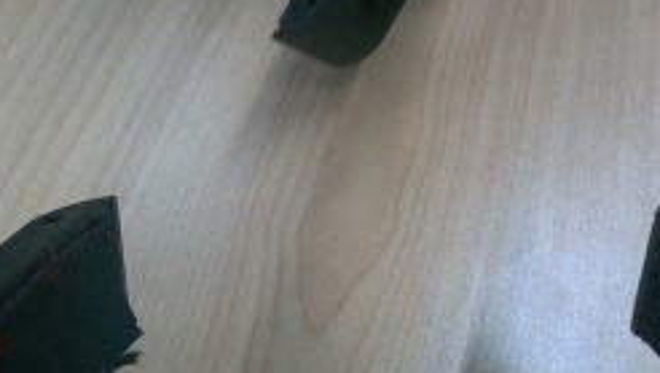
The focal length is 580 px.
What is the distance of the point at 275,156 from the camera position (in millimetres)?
152

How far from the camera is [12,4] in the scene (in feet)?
0.587

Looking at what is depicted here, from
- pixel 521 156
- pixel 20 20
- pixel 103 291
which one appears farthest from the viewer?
pixel 20 20

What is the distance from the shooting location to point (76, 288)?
2.71 inches

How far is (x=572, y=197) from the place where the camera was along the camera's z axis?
14.7 centimetres

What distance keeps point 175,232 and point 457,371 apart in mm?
73

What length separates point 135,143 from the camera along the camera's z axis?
6.07 inches

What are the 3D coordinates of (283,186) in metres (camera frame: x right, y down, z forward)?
(-0.012, 0.000, 0.148)

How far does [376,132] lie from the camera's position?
0.156 m

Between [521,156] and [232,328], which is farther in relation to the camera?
[521,156]

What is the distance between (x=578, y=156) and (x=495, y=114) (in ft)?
0.080

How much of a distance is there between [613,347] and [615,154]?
0.052 metres

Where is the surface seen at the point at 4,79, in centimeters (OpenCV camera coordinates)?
(-9.2, -3.0, 16.5)

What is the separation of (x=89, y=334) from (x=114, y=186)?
0.083 meters

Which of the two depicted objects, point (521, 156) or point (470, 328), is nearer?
point (470, 328)

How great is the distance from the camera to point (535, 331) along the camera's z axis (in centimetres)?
13.0

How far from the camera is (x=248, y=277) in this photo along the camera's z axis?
13.6 cm

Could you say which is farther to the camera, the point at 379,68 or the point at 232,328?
the point at 379,68

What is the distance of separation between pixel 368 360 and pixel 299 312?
0.062 ft

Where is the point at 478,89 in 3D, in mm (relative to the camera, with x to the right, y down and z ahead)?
(41, -27, 163)

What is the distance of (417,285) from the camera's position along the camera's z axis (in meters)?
0.135

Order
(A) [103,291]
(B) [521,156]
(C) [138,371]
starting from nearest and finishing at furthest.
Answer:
(A) [103,291]
(C) [138,371]
(B) [521,156]
